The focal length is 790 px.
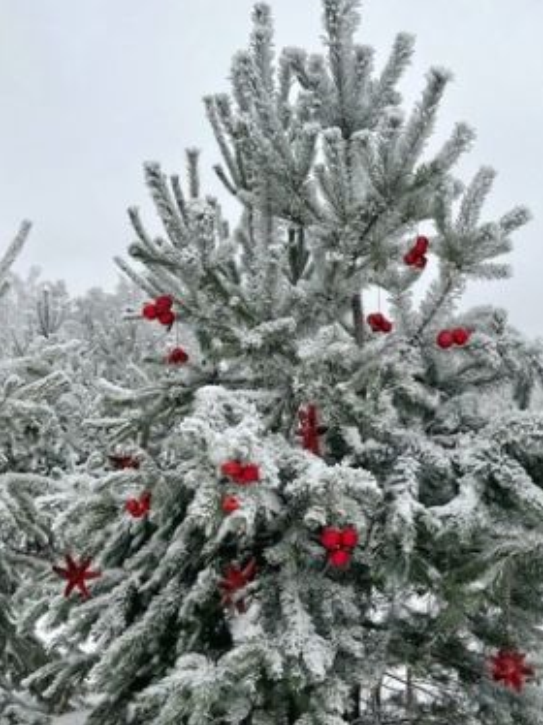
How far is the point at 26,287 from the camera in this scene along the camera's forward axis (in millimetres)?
59498

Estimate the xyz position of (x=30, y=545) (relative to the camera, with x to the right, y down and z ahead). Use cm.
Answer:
(-247, 189, 813)

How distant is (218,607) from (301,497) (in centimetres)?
94

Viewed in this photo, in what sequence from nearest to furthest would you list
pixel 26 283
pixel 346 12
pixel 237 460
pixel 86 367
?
pixel 237 460 < pixel 346 12 < pixel 86 367 < pixel 26 283

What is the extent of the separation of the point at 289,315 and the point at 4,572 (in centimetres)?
399

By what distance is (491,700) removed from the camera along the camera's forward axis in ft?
13.8

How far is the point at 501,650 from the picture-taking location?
4121 millimetres

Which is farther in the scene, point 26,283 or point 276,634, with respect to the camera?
point 26,283

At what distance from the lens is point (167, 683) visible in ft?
11.8

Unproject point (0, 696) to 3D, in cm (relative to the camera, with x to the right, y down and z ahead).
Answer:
(-225, 278, 650)

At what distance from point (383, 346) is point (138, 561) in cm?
207

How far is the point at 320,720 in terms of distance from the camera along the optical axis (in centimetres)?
372

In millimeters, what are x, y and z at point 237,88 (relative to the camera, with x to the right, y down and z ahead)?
(-226, -1883, 5650)

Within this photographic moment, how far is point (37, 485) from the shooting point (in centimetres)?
691

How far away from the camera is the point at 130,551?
5.40 metres

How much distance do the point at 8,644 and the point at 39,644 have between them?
302mm

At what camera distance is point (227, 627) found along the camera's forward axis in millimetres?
4758

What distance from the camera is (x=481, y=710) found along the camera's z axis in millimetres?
4365

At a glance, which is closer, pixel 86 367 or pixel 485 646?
pixel 485 646

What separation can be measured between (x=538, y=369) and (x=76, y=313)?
23524 mm

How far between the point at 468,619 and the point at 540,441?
1.09m

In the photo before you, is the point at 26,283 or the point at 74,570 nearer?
the point at 74,570

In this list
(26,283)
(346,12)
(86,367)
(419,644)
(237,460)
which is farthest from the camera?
(26,283)
